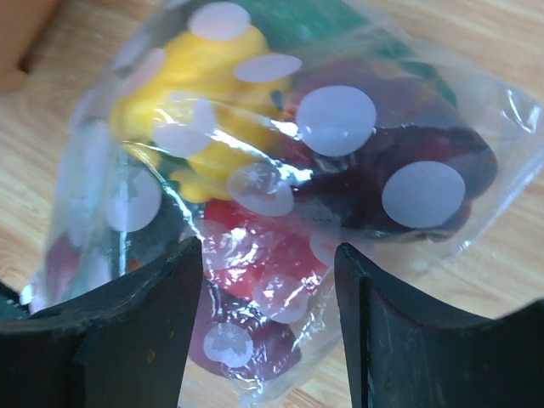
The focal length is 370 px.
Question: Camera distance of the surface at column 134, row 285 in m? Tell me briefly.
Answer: Around 0.095 m.

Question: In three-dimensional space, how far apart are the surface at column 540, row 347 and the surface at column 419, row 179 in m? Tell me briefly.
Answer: ~0.093 m

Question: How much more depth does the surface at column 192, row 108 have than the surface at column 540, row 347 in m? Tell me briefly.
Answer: 0.102 m.

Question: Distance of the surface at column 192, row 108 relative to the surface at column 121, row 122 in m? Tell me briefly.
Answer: Straight line: 0.035 m.

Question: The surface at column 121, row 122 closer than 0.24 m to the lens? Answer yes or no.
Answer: Yes

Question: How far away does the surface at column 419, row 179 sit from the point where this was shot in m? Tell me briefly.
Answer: Roughly 0.122 m.

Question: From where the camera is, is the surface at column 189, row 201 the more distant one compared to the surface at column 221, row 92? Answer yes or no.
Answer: Yes

